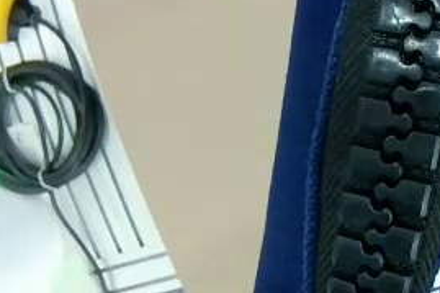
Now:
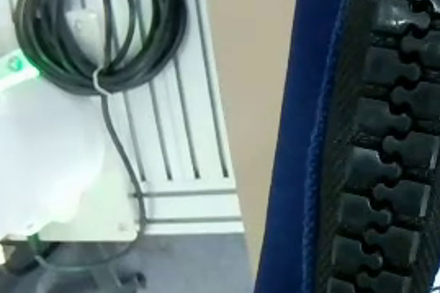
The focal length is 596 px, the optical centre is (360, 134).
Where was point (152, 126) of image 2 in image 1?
[96, 209]
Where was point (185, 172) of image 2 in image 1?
[131, 243]
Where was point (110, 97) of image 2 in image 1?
[56, 191]
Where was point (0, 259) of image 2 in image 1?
out of view
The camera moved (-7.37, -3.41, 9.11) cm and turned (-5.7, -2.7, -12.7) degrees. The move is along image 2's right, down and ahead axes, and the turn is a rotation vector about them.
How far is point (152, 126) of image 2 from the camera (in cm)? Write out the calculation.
Same point in image 1: (96, 209)
Lens distortion: too large to triangulate
Depth ~ 55.2 cm
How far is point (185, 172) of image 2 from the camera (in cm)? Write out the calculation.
Same point in image 1: (131, 243)
Lens distortion: too large to triangulate
Depth ~ 56.5 cm
